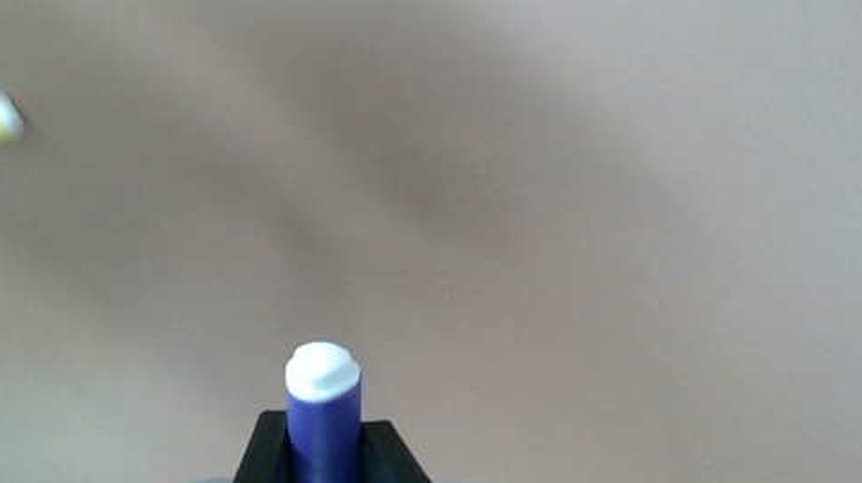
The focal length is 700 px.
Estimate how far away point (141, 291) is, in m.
0.40
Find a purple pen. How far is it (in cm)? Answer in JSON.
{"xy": [323, 377], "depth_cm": 13.4}
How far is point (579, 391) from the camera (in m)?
0.38
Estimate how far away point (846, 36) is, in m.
0.30
